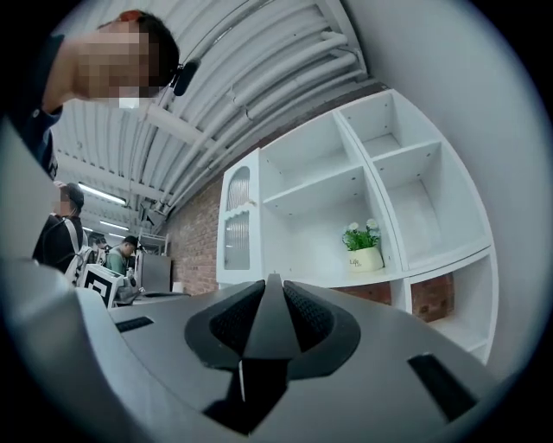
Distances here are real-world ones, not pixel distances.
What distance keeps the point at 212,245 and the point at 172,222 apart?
2201mm

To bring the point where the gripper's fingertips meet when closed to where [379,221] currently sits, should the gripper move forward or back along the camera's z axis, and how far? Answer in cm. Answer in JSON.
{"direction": "forward", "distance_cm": 22.9}

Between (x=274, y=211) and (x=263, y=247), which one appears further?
(x=274, y=211)

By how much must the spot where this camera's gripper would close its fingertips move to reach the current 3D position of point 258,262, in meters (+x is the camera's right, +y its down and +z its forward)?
(-0.057, 0.103, 0.346)

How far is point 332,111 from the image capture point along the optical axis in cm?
45.4

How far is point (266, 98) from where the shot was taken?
849mm

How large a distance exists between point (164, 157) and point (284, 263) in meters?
2.430

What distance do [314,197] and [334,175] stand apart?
0.142m

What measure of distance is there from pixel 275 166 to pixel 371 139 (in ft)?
1.866

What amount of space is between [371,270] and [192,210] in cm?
229.0

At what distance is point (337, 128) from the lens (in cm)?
51.5

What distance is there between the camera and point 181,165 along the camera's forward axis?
1387 millimetres

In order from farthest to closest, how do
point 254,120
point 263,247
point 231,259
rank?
1. point 254,120
2. point 231,259
3. point 263,247

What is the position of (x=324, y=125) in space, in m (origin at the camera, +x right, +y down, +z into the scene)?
(0.223, -0.439, 0.511)

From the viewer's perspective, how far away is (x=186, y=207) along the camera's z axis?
2157 millimetres

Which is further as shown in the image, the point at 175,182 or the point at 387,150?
the point at 175,182

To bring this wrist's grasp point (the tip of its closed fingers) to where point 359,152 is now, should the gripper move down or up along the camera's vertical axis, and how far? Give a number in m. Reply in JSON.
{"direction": "up", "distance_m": 0.269}

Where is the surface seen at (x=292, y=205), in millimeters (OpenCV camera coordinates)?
(70, -60, 566)

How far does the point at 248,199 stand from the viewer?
1.910 ft

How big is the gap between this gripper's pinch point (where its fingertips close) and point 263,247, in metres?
0.379

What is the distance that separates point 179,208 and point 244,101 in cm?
257.1

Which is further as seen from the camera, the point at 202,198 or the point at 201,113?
the point at 202,198

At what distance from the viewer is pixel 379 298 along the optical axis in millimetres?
432

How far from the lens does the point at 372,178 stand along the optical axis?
31.7cm

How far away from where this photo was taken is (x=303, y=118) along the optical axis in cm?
98.1

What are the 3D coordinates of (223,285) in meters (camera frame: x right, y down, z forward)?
(-0.262, 0.325, 0.578)

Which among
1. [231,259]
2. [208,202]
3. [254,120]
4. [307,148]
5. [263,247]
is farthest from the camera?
[208,202]
